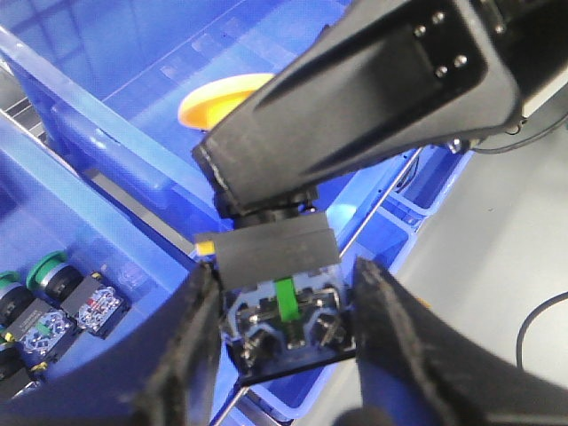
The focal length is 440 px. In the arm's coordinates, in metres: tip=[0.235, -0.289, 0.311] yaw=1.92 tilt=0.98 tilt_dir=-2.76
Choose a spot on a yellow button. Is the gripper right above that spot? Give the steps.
Yellow button: pixel (206, 248)
Going straight down, the gripper lands at: (283, 319)
Offset right in the picture ≈ -0.020 m
Offset up in the picture ≈ 0.015 m
Picture right, in the arm's axes = (cos(yaw), sin(yaw)) = (cos(1.92), sin(1.92)) = (-0.342, 0.940)
Picture up, in the arm's axes = (-sin(yaw), cos(yaw)) = (-0.940, -0.342)
Move = offset right * picture right + offset up * picture up = -0.020 * (-0.342, 0.940) + 0.015 * (-0.940, -0.342) = (-0.007, -0.024) m
Goal = tip + move = (0.235, -0.289) + (-0.007, -0.024) = (0.228, -0.313) m
Distance to move = sqrt((-0.007)^2 + (-0.024)^2) = 0.025 m
Lined up (within 0.02 m)? 0.025 >= 0.02, so no
